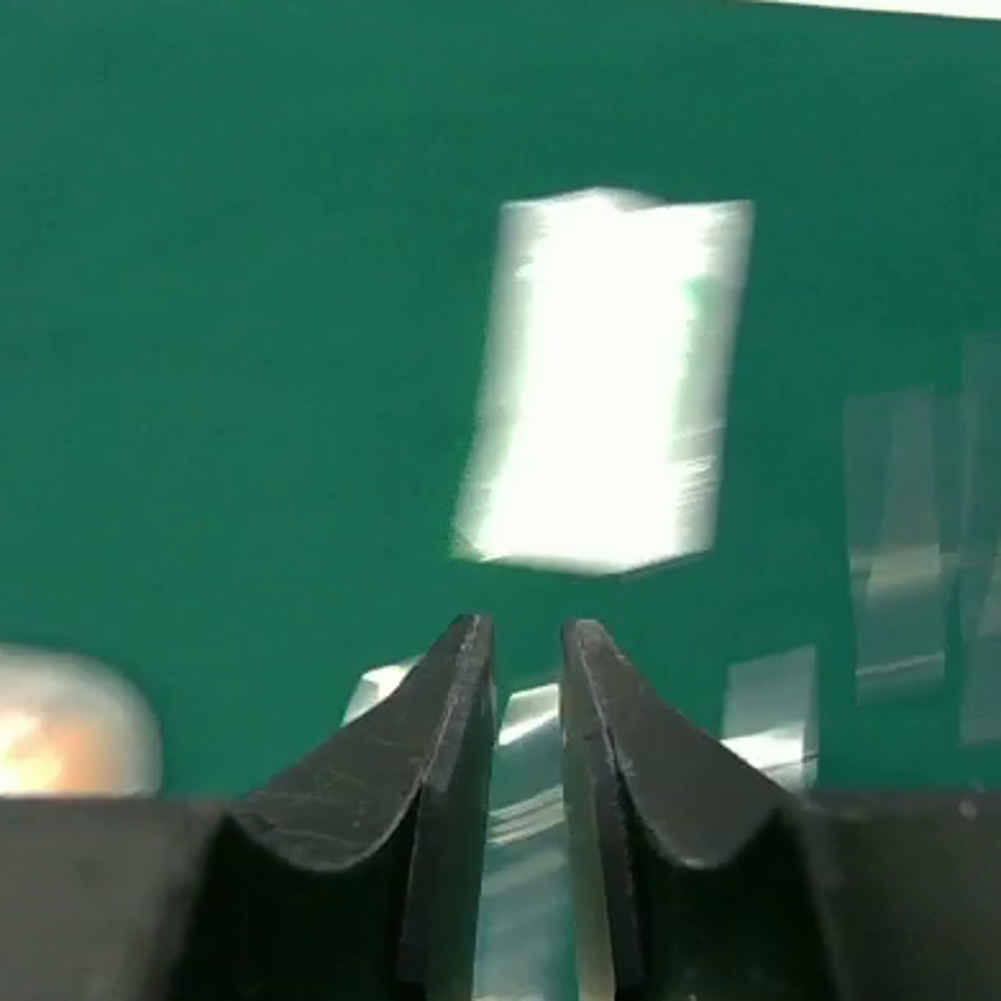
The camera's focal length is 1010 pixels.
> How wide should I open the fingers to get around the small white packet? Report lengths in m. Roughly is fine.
About 0.08 m.
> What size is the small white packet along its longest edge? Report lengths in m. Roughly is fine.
0.14 m, roughly.
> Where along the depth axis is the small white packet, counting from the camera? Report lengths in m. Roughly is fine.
It's about 0.35 m away.
